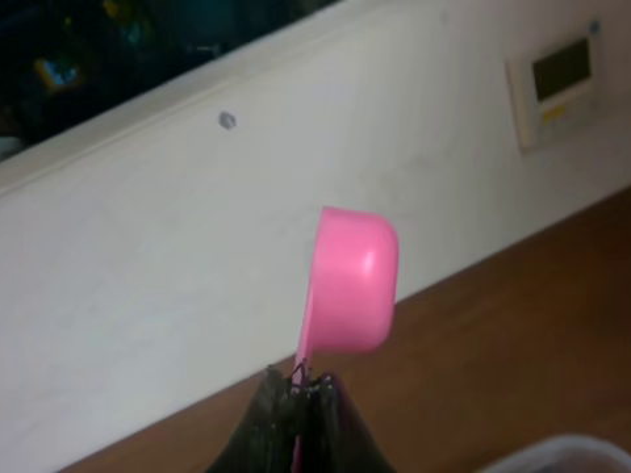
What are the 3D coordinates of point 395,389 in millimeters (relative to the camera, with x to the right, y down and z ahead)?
(94, 180, 504)

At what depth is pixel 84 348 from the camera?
540mm

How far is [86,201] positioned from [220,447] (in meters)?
0.336

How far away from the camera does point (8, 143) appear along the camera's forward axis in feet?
1.612

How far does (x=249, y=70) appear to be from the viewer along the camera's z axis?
0.468 m

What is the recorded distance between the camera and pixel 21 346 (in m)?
0.517

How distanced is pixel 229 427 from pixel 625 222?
0.604 m

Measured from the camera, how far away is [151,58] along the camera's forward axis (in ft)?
1.635

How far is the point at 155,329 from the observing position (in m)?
0.554

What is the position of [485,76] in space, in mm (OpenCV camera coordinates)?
(213, -200, 533)

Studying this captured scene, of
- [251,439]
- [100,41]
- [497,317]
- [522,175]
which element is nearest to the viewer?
[251,439]

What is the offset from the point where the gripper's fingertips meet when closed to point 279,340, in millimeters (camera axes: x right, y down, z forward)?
(-50, 114, 512)

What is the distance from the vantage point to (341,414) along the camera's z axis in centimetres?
7.0

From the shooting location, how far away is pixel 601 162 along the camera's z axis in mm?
627

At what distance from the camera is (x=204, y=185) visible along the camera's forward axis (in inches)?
19.68

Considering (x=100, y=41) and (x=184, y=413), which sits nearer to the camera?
(x=100, y=41)

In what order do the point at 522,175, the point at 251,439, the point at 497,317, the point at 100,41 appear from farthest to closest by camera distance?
the point at 522,175
the point at 497,317
the point at 100,41
the point at 251,439

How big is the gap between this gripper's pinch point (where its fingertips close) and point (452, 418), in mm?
409

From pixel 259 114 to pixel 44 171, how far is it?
0.796 ft

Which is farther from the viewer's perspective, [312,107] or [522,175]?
[522,175]

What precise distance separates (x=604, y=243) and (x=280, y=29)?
500mm

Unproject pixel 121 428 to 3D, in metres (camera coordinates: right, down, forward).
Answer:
(-0.275, 0.274, 0.598)

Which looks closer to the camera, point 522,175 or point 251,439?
point 251,439

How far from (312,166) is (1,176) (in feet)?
1.133

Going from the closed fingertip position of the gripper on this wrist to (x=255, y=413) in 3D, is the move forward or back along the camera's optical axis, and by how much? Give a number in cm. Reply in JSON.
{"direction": "back", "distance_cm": 2.4}

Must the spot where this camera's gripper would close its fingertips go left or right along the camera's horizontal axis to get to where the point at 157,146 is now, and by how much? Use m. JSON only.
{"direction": "left", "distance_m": 0.175}

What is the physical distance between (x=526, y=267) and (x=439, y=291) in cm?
12.1
